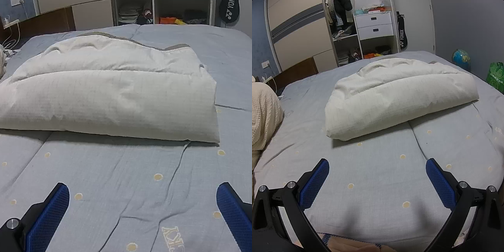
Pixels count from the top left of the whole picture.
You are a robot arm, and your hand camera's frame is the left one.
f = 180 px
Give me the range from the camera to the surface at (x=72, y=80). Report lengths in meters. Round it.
0.30
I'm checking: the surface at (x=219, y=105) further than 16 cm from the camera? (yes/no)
Yes.
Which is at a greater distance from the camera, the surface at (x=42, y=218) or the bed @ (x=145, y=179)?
bed @ (x=145, y=179)
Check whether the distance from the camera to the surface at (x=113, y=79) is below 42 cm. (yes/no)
Yes.
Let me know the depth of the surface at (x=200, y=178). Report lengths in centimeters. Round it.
25
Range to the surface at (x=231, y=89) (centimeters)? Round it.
39
